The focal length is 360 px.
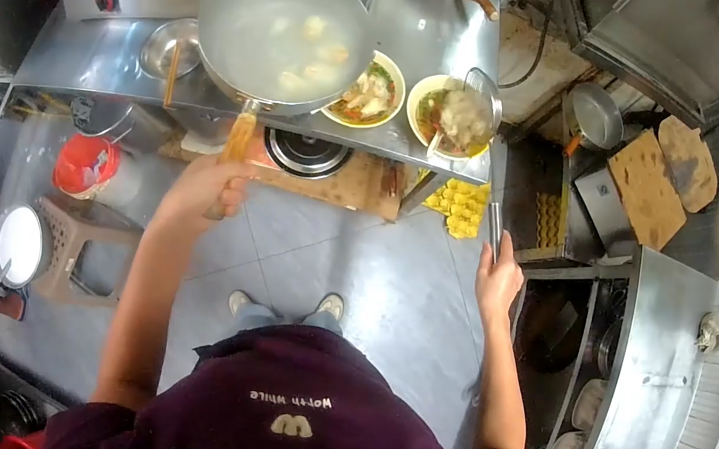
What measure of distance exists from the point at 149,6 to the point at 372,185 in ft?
2.88

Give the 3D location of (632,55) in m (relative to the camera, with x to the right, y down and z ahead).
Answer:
(0.588, -0.356, 0.529)

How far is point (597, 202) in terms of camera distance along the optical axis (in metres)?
0.92

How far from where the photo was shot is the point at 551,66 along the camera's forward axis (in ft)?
3.31

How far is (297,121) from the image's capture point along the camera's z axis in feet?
2.20

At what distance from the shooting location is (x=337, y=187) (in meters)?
1.18

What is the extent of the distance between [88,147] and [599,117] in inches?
78.46

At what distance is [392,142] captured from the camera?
2.300 ft

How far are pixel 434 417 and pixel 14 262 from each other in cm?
168.8

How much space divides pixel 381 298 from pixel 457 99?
0.94 meters

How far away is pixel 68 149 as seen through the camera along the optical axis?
106.1 centimetres

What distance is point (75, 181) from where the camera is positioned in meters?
1.10

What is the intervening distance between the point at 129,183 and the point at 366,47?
4.052 feet

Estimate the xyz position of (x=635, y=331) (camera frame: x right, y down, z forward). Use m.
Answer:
(0.667, 0.239, 0.638)

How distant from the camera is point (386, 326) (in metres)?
1.40

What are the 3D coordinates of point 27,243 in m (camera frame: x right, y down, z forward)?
(-1.005, 0.048, 0.747)

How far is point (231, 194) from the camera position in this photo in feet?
1.12
